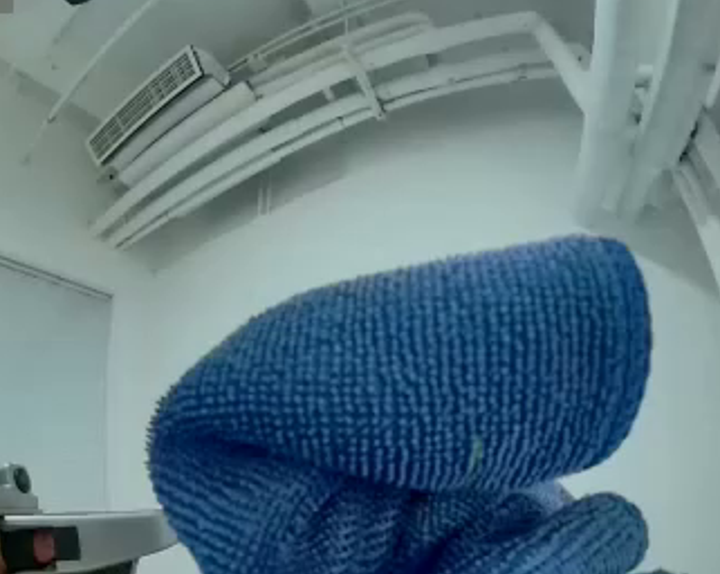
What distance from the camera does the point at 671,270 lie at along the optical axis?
112.3 centimetres

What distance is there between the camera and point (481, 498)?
2.25 inches

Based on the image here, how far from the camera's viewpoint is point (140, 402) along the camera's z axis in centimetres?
190.7

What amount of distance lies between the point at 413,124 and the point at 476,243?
34.79 inches

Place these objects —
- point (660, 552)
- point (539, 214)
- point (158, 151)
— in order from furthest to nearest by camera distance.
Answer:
1. point (158, 151)
2. point (539, 214)
3. point (660, 552)

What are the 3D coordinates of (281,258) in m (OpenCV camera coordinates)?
(-0.434, -0.164, 1.921)

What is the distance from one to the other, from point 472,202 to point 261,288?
46.37 inches

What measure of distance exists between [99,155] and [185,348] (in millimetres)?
1245

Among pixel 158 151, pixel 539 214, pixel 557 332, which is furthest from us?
pixel 158 151

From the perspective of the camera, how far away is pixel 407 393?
0.046 metres

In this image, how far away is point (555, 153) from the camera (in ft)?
5.047

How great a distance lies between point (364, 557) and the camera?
0.050 m

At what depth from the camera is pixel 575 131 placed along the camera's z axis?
1.548m

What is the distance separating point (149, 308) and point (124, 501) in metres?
1.357

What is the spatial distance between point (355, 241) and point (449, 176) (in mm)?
569

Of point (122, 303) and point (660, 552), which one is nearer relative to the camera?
point (660, 552)

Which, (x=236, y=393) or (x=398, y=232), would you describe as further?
(x=398, y=232)

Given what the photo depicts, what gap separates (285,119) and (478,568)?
204.9 cm

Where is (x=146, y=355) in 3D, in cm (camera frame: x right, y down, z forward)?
(-149.9, 40.2, 214.8)

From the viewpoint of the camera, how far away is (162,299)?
7.487 feet

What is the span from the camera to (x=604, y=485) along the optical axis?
0.906 metres

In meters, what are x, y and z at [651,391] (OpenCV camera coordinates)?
(1.093, 0.317, 0.979)
